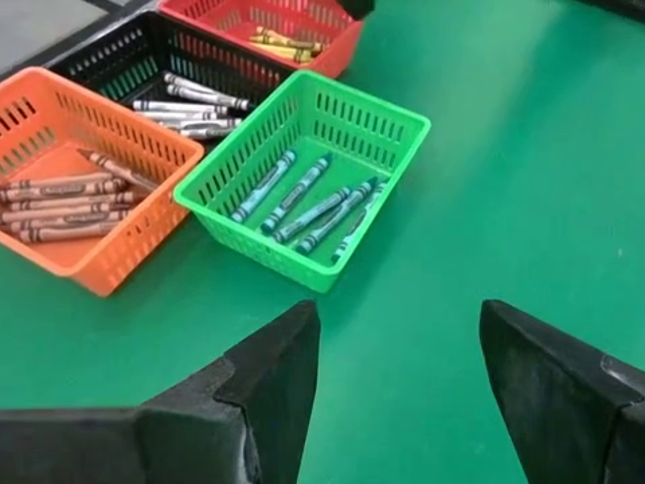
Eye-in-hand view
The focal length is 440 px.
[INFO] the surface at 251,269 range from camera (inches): 12.2
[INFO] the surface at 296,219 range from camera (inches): 12.7
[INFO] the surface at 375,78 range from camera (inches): 17.2
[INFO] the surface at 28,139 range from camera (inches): 13.6
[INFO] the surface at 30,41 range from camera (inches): 16.7
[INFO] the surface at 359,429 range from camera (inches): 9.9
